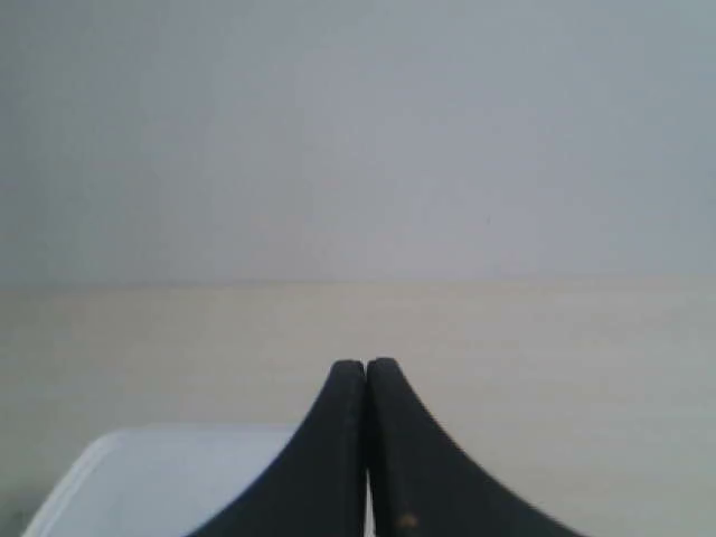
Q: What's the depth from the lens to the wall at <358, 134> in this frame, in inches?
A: The wall at <358, 134> sits about 26.6 inches away.
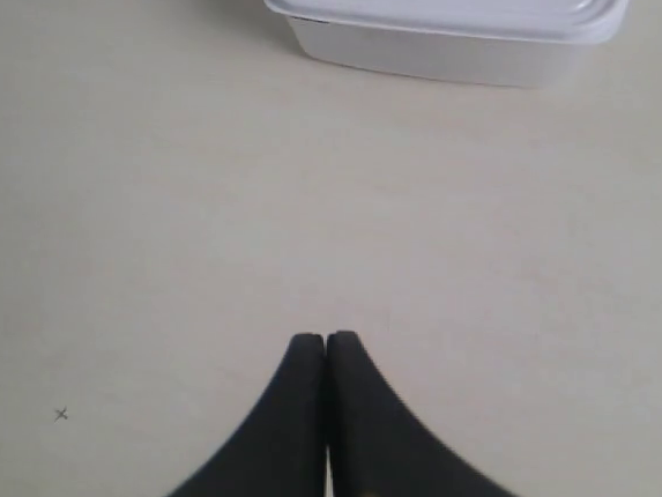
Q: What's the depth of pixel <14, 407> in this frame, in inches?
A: Pixel <14, 407> sits about 14.3 inches away.
